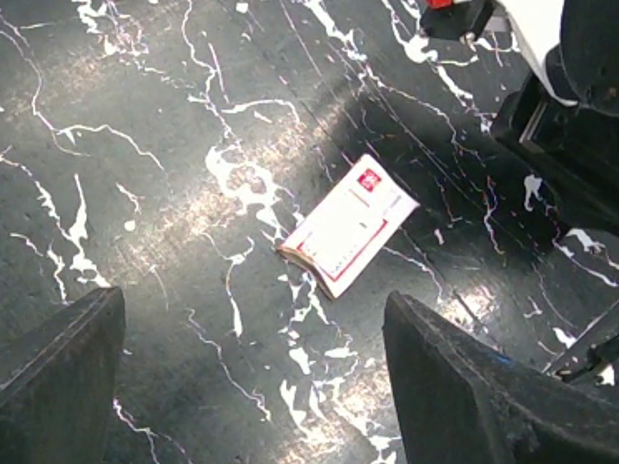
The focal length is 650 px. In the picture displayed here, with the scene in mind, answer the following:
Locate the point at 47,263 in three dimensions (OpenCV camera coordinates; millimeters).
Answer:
(-132, 16, 320)

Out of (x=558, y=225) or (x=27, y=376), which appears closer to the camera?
(x=27, y=376)

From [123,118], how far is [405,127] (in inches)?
6.02

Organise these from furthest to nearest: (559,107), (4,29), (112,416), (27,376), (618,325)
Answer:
(618,325) > (4,29) > (112,416) > (559,107) > (27,376)

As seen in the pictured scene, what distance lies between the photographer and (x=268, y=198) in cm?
34.5

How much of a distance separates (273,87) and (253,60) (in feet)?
0.06

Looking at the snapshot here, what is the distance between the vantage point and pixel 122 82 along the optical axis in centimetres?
34.2

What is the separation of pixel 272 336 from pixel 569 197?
0.16 metres

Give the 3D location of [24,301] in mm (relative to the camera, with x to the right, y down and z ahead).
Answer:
(-142, 35, 315)

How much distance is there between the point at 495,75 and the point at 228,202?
16.9 cm

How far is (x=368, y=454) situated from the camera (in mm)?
333

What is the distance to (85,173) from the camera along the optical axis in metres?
0.33

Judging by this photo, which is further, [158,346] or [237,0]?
[237,0]

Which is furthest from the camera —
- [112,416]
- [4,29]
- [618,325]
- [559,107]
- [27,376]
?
[618,325]

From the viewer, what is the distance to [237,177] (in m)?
0.34

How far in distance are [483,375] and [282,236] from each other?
251mm

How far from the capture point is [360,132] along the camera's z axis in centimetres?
36.0

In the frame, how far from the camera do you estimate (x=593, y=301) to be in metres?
0.37

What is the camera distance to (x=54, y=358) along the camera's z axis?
0.10 m

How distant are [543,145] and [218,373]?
7.26 inches

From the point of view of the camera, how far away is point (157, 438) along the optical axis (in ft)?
1.04

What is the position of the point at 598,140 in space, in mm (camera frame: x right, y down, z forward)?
(110, -35, 257)

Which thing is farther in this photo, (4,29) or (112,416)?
(4,29)
